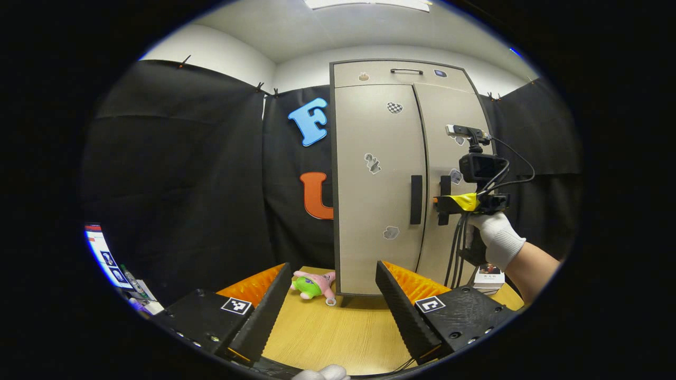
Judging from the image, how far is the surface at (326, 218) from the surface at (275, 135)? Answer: They're about 669 mm apart.
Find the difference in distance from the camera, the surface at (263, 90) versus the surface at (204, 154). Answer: That's about 311 mm.
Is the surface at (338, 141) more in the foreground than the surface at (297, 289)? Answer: yes
